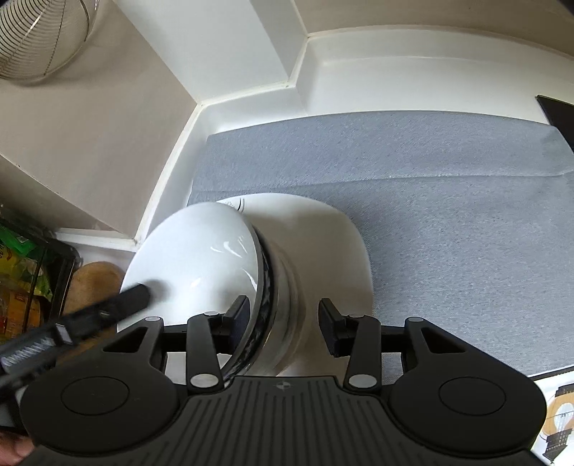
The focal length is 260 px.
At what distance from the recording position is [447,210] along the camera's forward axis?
8.79 inches

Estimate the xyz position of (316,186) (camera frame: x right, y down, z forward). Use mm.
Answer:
(33, -57, 281)

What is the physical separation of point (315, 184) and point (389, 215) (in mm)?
86

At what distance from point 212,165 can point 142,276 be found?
0.685 feet

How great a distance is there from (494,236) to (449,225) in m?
0.049

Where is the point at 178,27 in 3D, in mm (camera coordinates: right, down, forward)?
(-128, -253, 227)

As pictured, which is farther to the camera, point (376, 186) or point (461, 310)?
point (376, 186)

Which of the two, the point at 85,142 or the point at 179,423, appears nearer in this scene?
the point at 179,423

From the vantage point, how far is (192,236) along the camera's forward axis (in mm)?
167

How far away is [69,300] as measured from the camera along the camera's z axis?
36.1 centimetres

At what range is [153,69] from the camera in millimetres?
264

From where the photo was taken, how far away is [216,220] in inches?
6.30

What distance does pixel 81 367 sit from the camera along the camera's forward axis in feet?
0.164

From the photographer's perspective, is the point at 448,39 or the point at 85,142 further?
the point at 448,39

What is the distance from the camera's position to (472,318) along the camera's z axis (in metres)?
0.181

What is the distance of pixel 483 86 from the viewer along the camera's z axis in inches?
10.30

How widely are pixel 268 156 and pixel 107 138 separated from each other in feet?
0.628

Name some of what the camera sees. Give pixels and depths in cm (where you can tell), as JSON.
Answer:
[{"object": "dark-patterned bowl", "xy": [265, 290]}, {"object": "wire basket", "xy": [35, 36]}, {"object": "grey mat", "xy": [430, 201], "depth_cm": 23.3}, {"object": "top bowl", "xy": [200, 251], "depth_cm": 17.0}]
